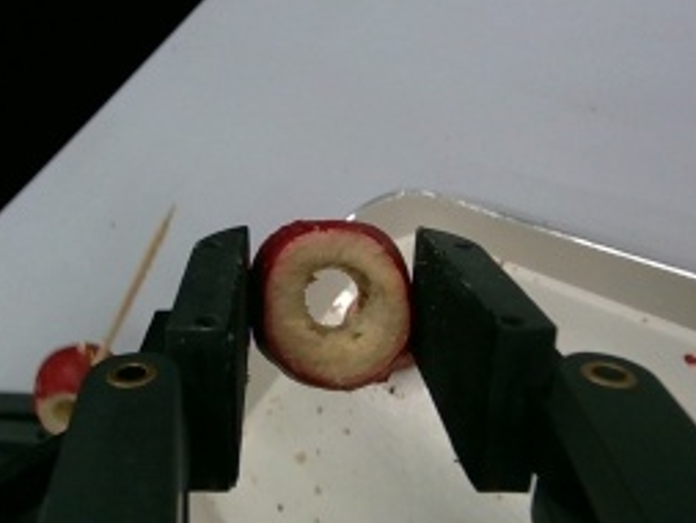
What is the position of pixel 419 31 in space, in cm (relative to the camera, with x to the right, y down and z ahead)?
(3.8, -12.5, 32.5)

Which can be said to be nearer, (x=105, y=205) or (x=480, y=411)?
(x=480, y=411)

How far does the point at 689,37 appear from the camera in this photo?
23.7 centimetres

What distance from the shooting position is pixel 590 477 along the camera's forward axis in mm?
60

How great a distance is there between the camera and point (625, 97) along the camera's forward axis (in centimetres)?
23.4

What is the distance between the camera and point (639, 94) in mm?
232

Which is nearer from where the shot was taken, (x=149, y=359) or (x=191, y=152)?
(x=149, y=359)

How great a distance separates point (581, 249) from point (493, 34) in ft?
0.487

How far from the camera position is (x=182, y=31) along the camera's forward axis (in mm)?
504

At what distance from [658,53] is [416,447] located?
0.574ft

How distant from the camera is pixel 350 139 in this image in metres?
0.299

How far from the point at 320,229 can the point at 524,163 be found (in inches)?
6.88

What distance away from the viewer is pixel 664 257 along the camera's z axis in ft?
0.632

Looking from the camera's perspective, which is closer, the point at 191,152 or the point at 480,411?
the point at 480,411

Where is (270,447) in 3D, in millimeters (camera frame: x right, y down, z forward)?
(-28, 66, 214)

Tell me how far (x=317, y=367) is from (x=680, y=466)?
0.137ft

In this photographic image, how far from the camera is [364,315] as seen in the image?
83 mm
